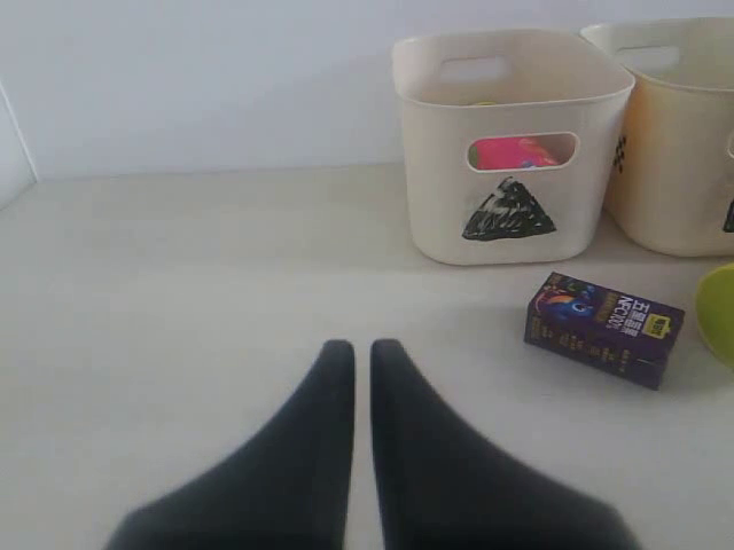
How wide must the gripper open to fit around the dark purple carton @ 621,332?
2.1 inches.

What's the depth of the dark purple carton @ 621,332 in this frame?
14.0 inches.

